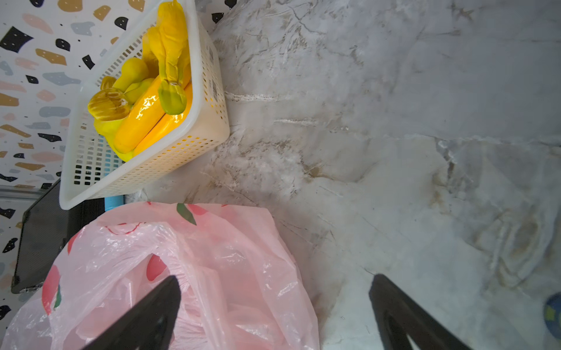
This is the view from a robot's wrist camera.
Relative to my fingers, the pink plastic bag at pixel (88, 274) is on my left.
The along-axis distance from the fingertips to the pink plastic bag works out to 80mm.
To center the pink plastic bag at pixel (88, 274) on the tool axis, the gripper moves 204mm left and 97mm down.
